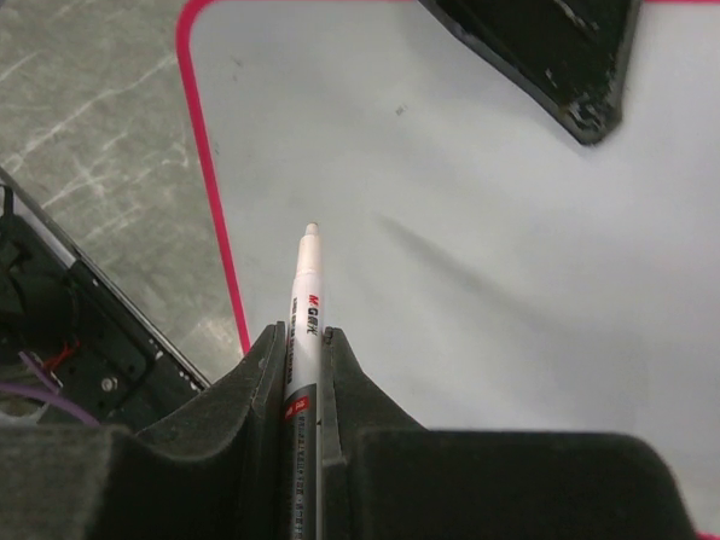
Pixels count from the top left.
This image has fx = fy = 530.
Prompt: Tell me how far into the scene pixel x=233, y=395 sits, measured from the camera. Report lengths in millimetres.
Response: Depth: 91 mm.

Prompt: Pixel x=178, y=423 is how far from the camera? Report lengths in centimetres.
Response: I'd estimate 7.7 cm.

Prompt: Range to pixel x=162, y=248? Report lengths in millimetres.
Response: The depth is 427 mm.

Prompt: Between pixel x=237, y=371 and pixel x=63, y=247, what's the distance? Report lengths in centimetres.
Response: Close to 41.3 cm.

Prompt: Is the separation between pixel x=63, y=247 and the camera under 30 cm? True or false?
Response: false

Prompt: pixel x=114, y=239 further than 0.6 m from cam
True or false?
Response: false

